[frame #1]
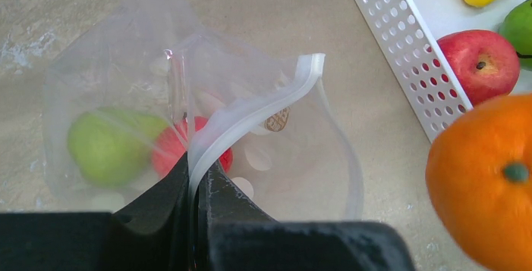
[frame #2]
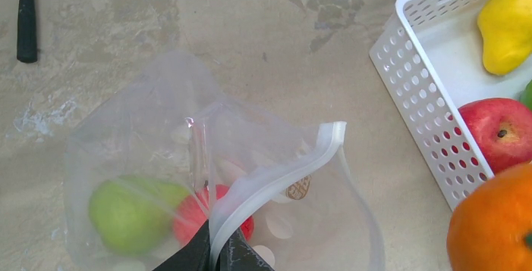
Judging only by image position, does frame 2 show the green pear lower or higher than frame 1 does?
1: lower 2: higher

1: lower

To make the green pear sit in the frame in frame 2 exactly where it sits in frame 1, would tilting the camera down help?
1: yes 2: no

1: yes

